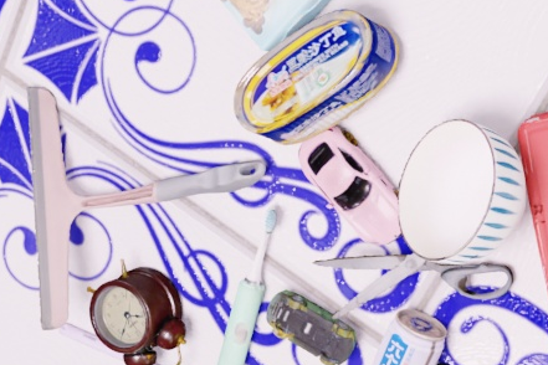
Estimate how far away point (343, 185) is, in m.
0.994
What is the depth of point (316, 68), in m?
0.957
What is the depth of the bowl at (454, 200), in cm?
92.9
